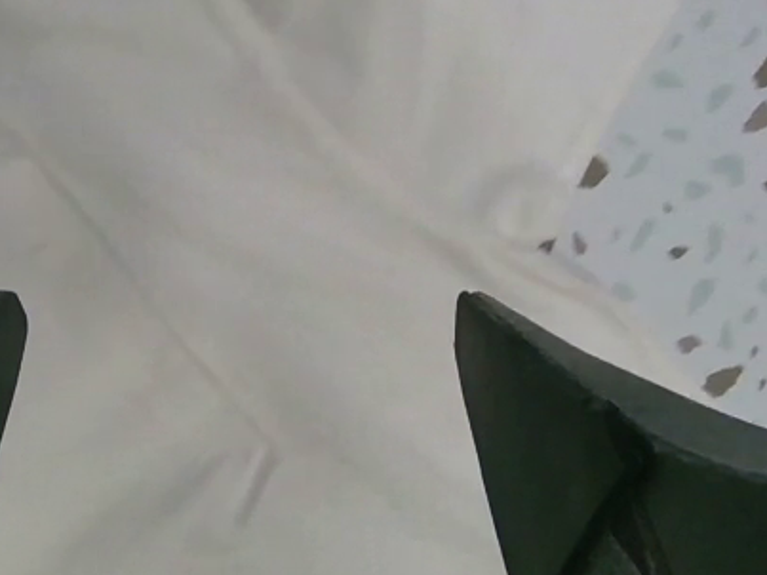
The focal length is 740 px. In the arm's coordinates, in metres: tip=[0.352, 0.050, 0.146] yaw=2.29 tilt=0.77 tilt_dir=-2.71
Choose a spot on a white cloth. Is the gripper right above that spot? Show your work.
White cloth: at (257, 84)
Spot straight below the gripper: (152, 210)
Gap right in the picture ≈ 0.040 m
Gap up in the picture ≈ 0.047 m
Picture right, in the arm's axes = (cos(yaw), sin(yaw)) = (cos(2.29), sin(2.29)) = (-0.659, 0.752)
Picture up, in the arm's axes = (-sin(yaw), cos(yaw)) = (-0.752, -0.659)
Move = gap right × picture right + gap up × picture up = 0.040 × (-0.659, 0.752) + 0.047 × (-0.752, -0.659) = (-0.062, -0.001) m
Goal = tip + move = (0.352, 0.050) + (-0.062, -0.001) = (0.290, 0.049) m
Length of the move = √((-0.062)² + (-0.001)²) = 0.062 m
Lined up (within 0.02 m)? 0.062 ≥ 0.02, so no
